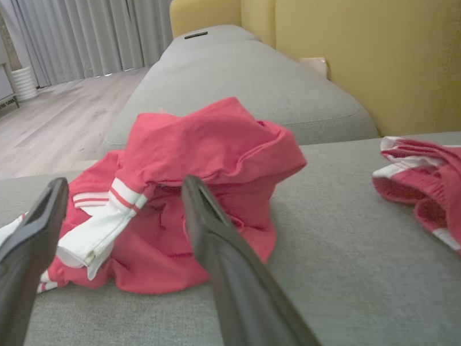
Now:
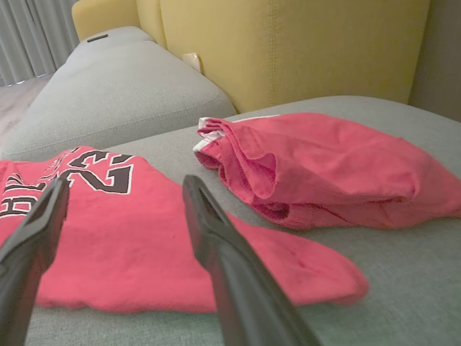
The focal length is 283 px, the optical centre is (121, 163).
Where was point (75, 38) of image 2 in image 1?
[168, 34]
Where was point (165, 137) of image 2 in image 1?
[308, 151]
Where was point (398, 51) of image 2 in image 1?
out of view
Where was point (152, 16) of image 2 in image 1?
[262, 14]
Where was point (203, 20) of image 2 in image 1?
[343, 20]
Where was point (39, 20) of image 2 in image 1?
[135, 15]
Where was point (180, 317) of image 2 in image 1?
out of view
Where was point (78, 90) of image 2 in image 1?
[184, 87]
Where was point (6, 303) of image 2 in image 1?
on the gripper
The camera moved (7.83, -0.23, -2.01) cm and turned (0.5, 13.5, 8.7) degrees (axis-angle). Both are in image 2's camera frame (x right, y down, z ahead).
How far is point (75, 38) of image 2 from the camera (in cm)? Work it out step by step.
In image 1: (168, 34)
Lens distortion: small
Corrected for the turn = (168, 34) rotated by (-0.5, -13.5, -8.7) degrees = (81, 37)
Shift in x = 81 - 75 = 6 px, too small to triangulate
Estimated depth ≈ 351.2 cm
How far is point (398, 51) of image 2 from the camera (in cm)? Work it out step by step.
In image 1: out of view, so can't triangulate
Estimated depth ≈ 48.2 cm
